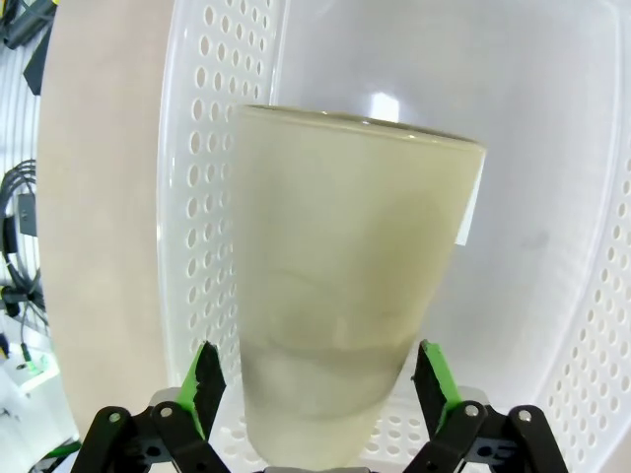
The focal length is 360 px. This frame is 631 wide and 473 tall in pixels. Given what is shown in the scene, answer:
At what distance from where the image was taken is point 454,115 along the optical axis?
0.520 feet

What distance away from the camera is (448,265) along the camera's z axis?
17.6 centimetres

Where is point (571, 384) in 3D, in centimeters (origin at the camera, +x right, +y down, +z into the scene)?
(14.9, 8.0, 16.2)

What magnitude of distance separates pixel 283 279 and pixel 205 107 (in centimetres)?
7.3

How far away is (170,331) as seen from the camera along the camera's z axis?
124mm

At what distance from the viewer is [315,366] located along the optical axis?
10.1cm

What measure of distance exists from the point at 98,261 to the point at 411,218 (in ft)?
0.737

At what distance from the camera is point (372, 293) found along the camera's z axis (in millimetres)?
93

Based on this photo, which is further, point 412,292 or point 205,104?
point 205,104

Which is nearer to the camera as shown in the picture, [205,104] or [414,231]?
[414,231]

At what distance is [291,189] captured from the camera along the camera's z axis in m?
0.084

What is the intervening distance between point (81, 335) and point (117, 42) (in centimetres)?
22.5

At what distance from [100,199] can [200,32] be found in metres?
0.156

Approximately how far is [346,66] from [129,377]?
26.3cm

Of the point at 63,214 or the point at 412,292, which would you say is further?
the point at 63,214

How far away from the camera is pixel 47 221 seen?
22.5cm

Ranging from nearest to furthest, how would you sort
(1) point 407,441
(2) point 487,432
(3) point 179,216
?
(2) point 487,432 < (3) point 179,216 < (1) point 407,441

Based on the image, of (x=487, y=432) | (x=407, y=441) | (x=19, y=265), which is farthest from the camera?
(x=19, y=265)

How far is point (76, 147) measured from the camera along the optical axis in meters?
0.205

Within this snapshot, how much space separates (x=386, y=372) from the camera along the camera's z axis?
0.377 ft

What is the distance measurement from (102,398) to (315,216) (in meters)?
0.293

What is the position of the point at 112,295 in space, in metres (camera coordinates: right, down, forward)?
(-0.145, 0.033, 0.225)

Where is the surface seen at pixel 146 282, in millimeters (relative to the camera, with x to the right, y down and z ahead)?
(-111, 22, 216)
